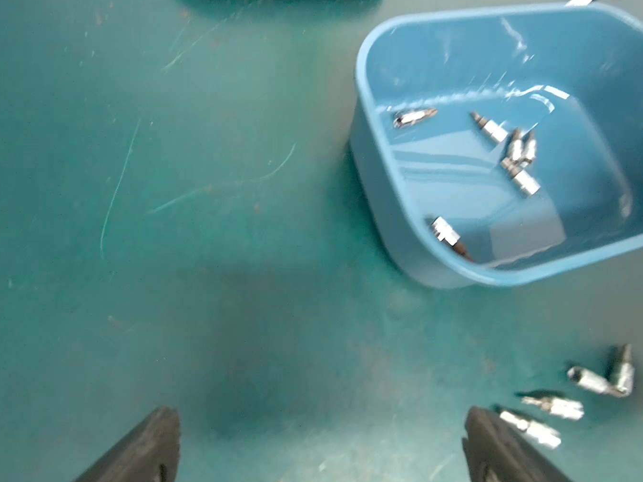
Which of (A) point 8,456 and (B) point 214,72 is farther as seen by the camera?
(B) point 214,72

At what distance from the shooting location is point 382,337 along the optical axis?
19.4 centimetres

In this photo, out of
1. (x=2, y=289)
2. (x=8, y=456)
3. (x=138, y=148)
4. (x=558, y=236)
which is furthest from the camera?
(x=558, y=236)

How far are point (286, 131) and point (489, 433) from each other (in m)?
0.206

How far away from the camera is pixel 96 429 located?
0.519 feet

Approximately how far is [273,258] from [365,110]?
9.7 cm

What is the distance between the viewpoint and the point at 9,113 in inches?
8.18

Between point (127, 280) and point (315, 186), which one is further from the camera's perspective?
point (315, 186)

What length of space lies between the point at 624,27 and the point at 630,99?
0.158 feet

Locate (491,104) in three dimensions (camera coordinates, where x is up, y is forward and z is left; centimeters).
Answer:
(10.7, 26.8, -14.2)

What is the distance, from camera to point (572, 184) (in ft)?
0.831

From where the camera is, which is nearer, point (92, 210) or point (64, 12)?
point (92, 210)

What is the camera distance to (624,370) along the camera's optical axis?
0.675 ft

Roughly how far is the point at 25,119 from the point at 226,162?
0.421 feet

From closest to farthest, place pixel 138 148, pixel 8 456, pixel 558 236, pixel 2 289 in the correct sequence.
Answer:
1. pixel 8 456
2. pixel 2 289
3. pixel 138 148
4. pixel 558 236

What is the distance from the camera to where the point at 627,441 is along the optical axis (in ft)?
0.638

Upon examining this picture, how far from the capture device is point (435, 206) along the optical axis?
8.99 inches

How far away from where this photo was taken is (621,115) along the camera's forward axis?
252 millimetres

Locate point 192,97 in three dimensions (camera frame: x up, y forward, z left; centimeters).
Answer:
(9.6, 23.2, 9.2)

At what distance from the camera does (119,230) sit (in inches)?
7.60

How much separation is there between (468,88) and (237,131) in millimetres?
188

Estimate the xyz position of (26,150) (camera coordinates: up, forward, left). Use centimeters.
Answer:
(5.2, 20.1, 18.3)
